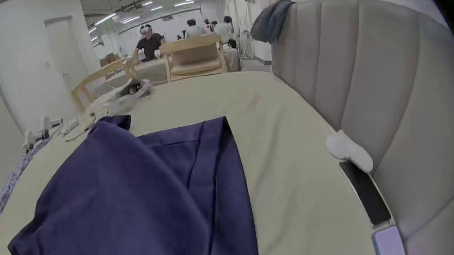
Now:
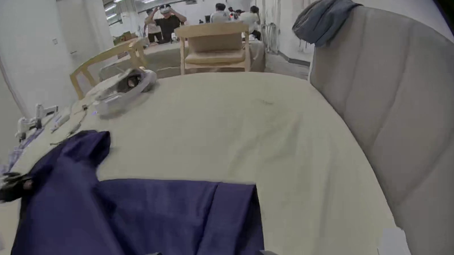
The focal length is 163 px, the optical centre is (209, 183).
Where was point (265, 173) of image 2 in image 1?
[234, 120]
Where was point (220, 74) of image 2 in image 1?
[202, 77]
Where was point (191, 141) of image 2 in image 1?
[187, 113]
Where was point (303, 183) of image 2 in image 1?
[259, 121]
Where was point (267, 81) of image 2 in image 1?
[238, 77]
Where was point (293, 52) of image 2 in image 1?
[267, 55]
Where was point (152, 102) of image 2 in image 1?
[153, 100]
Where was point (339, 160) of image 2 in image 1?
[287, 110]
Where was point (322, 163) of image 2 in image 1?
[273, 113]
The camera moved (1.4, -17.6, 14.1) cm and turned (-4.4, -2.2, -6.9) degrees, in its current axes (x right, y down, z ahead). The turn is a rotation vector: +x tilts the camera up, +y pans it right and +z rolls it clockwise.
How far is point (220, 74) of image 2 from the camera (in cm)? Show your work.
Same point in image 1: (202, 77)
Lens distortion: too large to triangulate
Depth ≈ 59.6 cm
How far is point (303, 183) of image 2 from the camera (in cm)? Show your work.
Same point in image 1: (259, 121)
Lens distortion: too large to triangulate
Depth ≈ 24.2 cm
